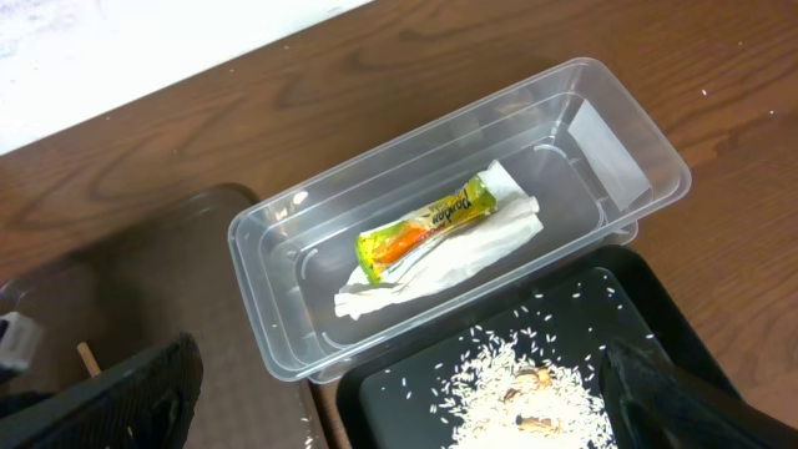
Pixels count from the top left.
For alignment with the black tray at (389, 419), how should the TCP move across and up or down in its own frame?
0.6 cm to the left and 22.1 cm down
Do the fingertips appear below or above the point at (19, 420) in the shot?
above
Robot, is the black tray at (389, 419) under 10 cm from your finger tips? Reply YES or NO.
NO
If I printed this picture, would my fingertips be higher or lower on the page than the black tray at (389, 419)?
higher
